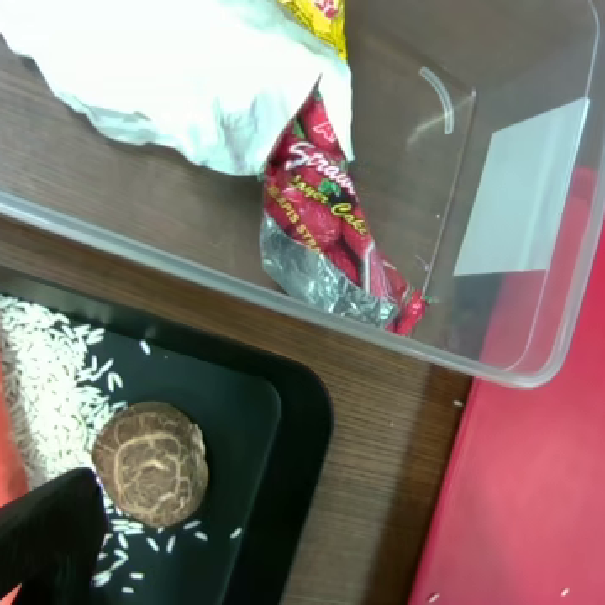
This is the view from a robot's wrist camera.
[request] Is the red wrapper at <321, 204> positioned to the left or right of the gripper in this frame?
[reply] Left
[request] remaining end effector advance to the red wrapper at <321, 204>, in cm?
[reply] 13.6 cm
